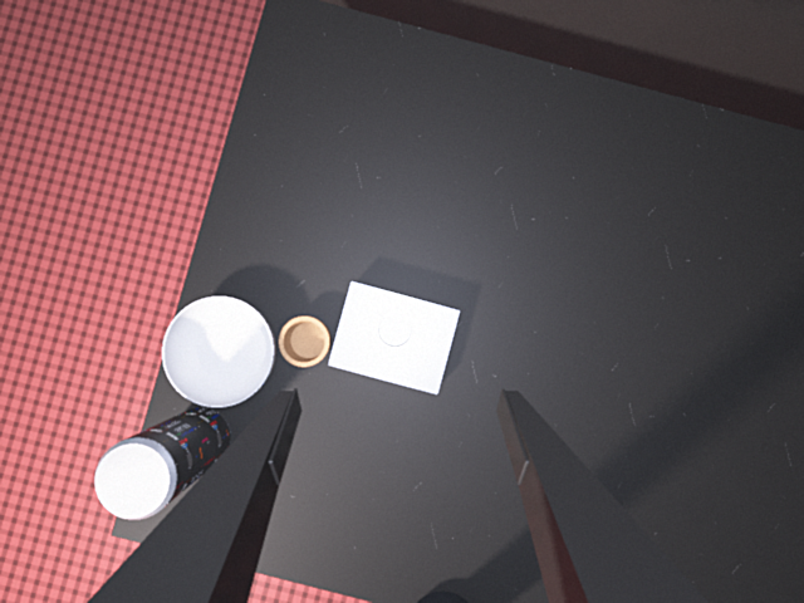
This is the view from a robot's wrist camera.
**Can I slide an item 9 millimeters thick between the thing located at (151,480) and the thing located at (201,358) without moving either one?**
yes

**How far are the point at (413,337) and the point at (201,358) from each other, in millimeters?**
approximately 264 millimeters

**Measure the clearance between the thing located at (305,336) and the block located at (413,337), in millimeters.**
approximately 5 millimeters

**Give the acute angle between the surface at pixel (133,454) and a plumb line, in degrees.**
approximately 90°

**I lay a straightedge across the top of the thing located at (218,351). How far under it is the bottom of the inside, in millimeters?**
approximately 31 millimeters

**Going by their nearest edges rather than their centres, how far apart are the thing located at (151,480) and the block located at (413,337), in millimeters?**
approximately 147 millimeters

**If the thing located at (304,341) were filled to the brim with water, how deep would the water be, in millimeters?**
approximately 22 millimeters

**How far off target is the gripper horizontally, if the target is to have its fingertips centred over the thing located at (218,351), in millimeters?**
approximately 206 millimeters

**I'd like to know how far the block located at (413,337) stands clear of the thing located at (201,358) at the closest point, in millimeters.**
approximately 63 millimeters

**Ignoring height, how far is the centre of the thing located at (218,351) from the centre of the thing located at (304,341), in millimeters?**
approximately 97 millimeters

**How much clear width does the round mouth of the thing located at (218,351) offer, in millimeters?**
approximately 123 millimeters

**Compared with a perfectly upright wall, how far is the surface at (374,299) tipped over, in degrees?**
approximately 90°

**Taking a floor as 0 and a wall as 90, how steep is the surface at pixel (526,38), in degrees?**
approximately 90°

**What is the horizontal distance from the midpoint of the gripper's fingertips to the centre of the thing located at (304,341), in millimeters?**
approximately 110 millimeters

